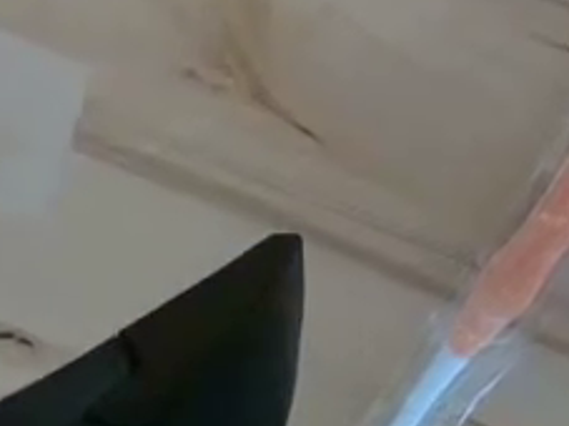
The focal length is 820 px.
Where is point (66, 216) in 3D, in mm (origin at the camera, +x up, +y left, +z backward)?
(0, 51, -205)

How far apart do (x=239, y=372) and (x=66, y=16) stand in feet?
0.436

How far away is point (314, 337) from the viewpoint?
195 millimetres

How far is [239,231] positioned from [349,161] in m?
0.031

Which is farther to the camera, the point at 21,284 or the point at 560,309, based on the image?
the point at 21,284

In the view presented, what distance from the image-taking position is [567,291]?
17.6 cm

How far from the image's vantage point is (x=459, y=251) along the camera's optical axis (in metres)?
0.180

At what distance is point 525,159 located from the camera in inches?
6.72

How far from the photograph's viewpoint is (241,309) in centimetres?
8.3

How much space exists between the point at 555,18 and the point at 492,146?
30mm

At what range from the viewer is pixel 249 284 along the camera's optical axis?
0.298ft

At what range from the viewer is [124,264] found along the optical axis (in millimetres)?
204

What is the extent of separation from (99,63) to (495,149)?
9.2 cm

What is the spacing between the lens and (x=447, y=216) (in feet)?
0.586

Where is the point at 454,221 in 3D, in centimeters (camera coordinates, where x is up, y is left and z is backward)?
(-0.2, -3.8, -17.9)

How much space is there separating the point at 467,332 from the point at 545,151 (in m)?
0.045

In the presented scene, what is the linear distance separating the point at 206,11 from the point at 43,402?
129 millimetres

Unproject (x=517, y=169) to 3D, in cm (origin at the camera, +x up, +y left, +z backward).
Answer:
(0.9, -5.1, -17.2)

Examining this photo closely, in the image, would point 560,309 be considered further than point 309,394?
No

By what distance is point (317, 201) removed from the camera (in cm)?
18.6
